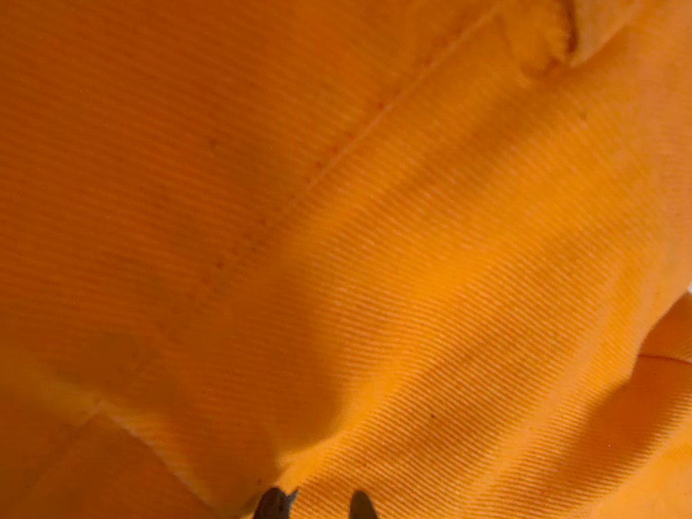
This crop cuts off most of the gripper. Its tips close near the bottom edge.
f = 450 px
**Question:** Am I to the right of the orange cloth @ (255, 214), meaning I should slide left? True or false?
**Answer:** True.

**Question:** Please report the up or down distance, in the wrist camera image, between the gripper's pointing line and the orange cloth @ (255, 214).
**Answer:** 6.2 cm up.

